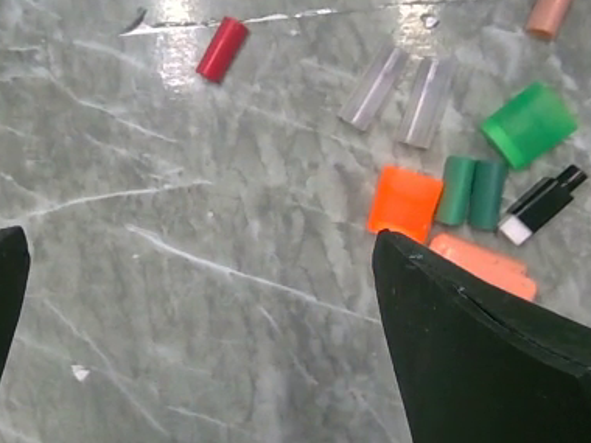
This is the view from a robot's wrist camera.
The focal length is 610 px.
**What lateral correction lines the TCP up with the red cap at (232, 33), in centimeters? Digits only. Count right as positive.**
+1.1

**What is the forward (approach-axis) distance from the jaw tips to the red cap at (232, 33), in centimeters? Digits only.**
15.2

